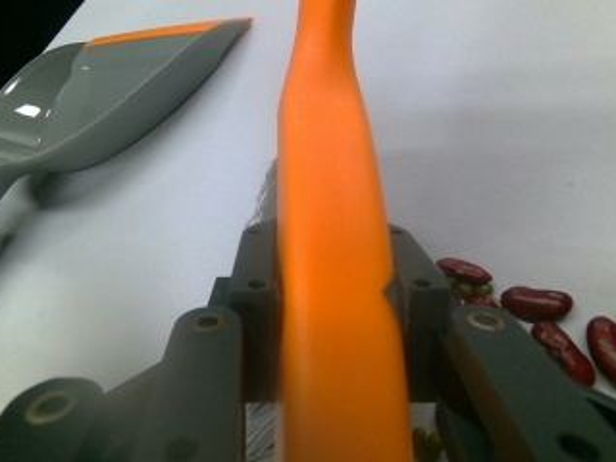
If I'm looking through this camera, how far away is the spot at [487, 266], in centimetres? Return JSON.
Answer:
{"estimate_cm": 12.4}
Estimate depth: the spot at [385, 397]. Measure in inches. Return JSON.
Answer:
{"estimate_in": 2.7}
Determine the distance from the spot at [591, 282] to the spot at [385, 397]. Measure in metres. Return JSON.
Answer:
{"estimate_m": 0.075}
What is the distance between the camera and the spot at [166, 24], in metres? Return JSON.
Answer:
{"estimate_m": 0.309}
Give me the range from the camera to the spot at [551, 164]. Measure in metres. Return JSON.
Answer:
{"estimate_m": 0.132}
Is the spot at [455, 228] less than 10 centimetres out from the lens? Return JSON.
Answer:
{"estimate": false}
